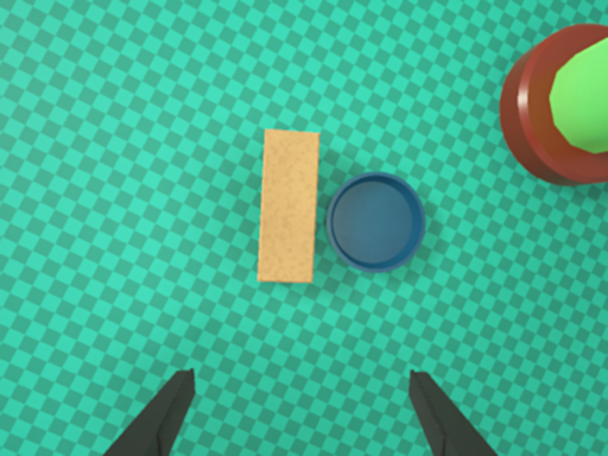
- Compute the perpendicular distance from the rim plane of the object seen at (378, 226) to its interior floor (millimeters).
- 7 mm
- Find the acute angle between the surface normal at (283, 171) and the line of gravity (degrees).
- 0°
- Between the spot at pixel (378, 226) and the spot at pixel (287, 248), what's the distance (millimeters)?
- 56 mm
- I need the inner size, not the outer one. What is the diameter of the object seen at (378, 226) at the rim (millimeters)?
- 51 mm
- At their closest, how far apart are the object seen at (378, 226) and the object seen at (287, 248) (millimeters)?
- 7 mm
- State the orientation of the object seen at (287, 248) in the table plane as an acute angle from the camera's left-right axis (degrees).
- 87°
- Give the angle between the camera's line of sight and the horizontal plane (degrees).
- 84°
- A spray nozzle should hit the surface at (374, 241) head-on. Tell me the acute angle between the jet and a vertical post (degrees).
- 0°
